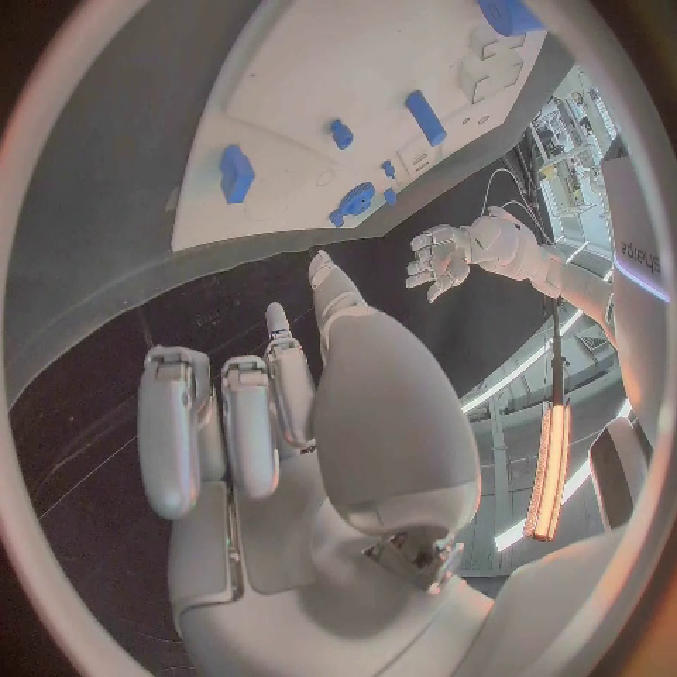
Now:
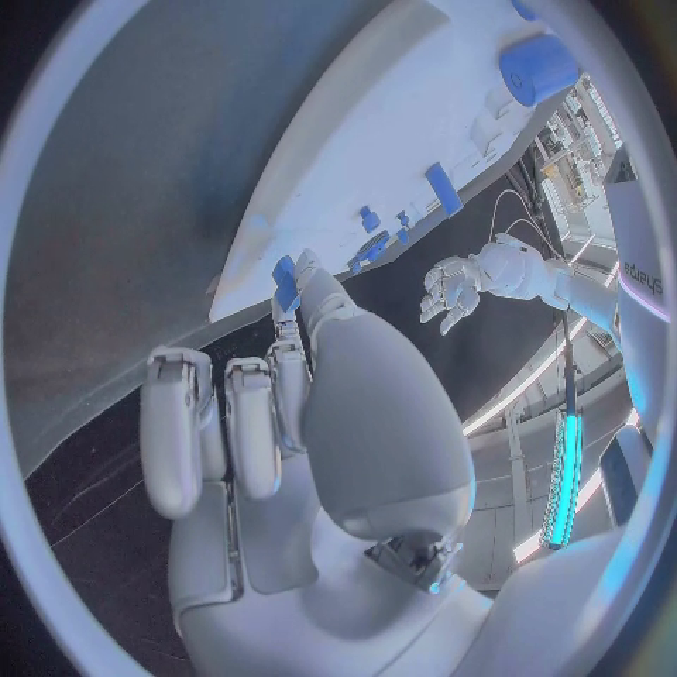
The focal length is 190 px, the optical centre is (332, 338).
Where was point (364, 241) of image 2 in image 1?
[346, 190]
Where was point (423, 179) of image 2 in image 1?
[405, 110]
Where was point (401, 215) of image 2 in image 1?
[386, 165]
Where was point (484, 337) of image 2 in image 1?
[471, 323]
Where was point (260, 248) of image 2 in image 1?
[221, 157]
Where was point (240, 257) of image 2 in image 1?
[199, 163]
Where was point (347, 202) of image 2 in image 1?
[316, 108]
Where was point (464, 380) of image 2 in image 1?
[450, 364]
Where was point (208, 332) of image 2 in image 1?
[173, 267]
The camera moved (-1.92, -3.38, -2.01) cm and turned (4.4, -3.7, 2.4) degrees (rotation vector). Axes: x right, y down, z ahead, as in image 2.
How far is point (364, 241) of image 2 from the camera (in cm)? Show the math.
In image 1: (346, 190)
Lens distortion: too large to triangulate
Depth ≈ 26.3 cm
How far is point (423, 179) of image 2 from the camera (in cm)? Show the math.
In image 1: (405, 110)
Lens distortion: too large to triangulate
Depth ≈ 14.0 cm
